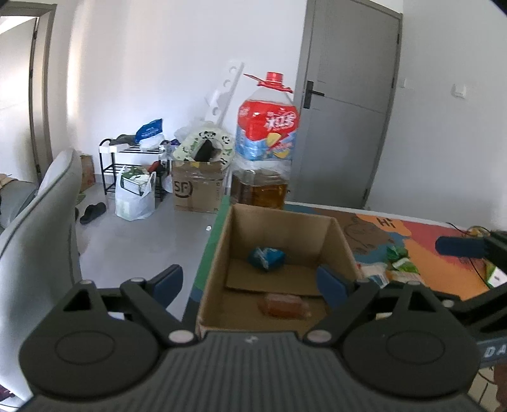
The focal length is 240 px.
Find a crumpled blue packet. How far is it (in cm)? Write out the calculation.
Position in the image: (265, 257)
Opposite edges: (249, 255), (284, 263)
Span in pixels = sqrt((284 - 249)^2 + (263 - 255)^2) = 36 px
True span: about 5.5 cm
Depth = focal length * true span / span in pixels = 240 * 5.5 / 36 = 36.7 cm
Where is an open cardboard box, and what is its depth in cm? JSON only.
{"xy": [344, 250], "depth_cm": 27.5}
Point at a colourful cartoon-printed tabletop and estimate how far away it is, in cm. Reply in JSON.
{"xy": [412, 231], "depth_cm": 53.6}
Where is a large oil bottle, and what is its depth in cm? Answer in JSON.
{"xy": [265, 149], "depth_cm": 40.4}
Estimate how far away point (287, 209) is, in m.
0.558
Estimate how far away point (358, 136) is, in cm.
181.1
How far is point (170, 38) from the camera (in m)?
1.447
